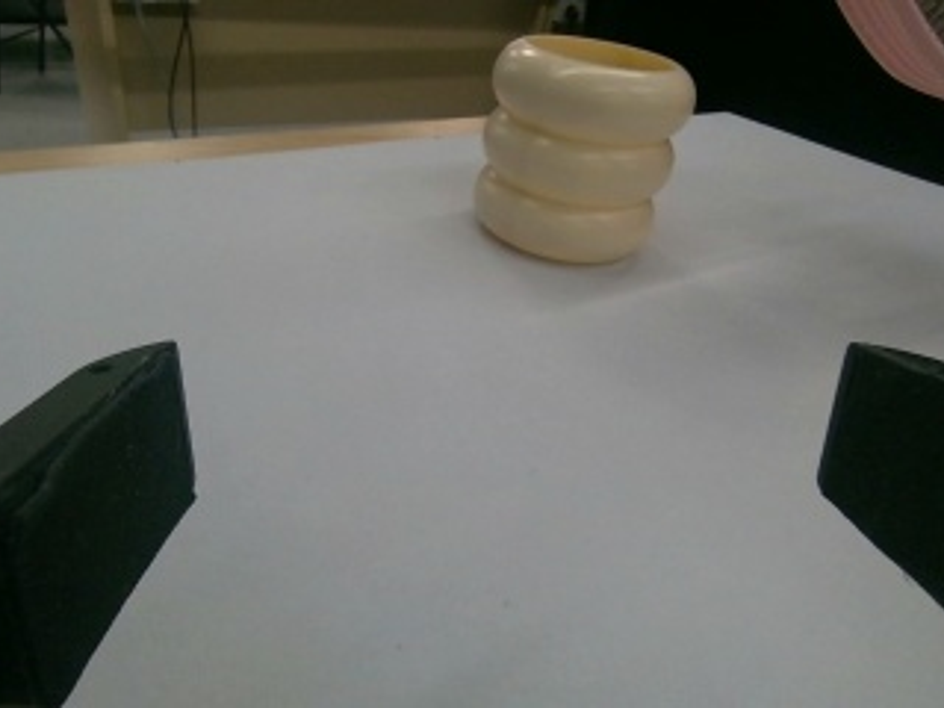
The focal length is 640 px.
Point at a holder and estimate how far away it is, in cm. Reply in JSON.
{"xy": [582, 148], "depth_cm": 31.1}
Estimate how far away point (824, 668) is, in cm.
16.7
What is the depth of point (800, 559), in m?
0.20
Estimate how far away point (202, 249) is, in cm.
31.3
